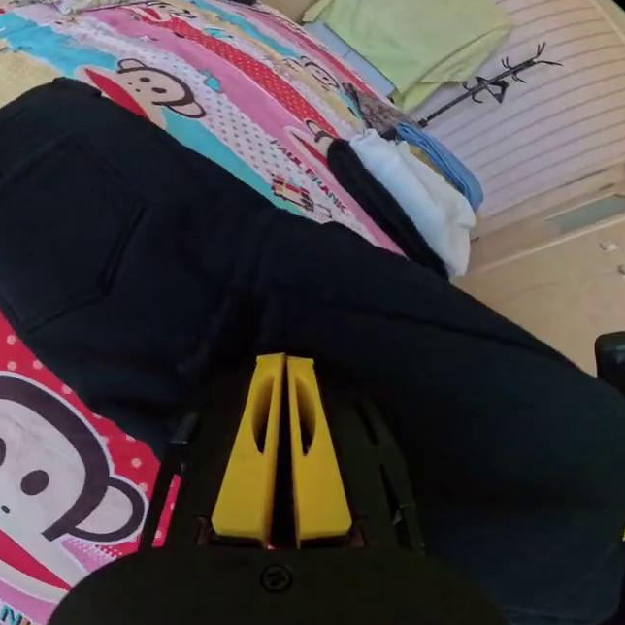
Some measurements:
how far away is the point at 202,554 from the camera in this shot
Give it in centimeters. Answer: 3.9 cm
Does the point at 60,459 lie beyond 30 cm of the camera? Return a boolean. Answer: false
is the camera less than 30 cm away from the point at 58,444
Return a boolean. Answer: true
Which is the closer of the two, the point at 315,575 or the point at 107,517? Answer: the point at 315,575
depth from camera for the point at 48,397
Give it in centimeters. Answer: 12.0 cm
